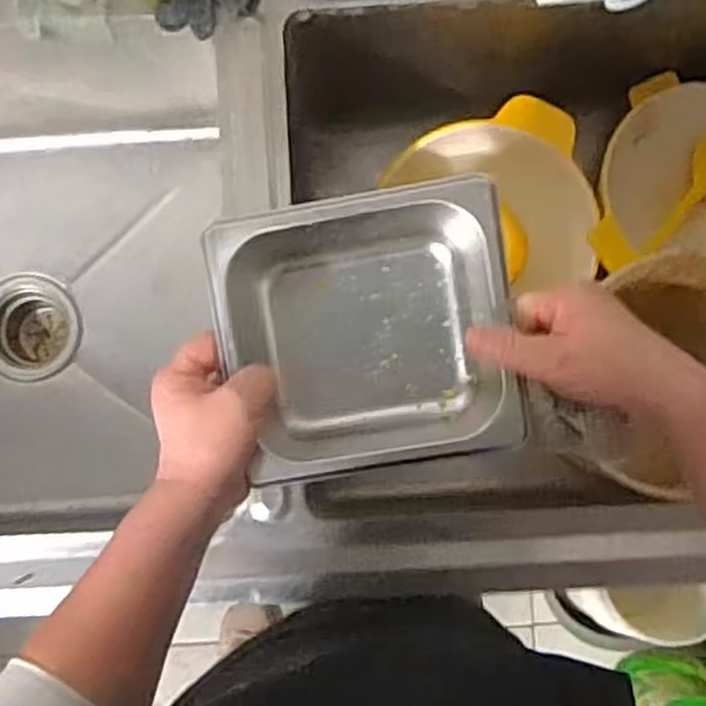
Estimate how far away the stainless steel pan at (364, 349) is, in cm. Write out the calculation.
Opposite edges: (218, 355), (509, 304)
Physical size ≈ 18.5 cm
Apparent size = sqrt((509 - 218)^2 + (355 - 304)^2) = 295 px
Focal length ≈ 810 px
Depth = focal length * physical size / apparent size = 810 * 18.5 / 295 = 50.8 cm
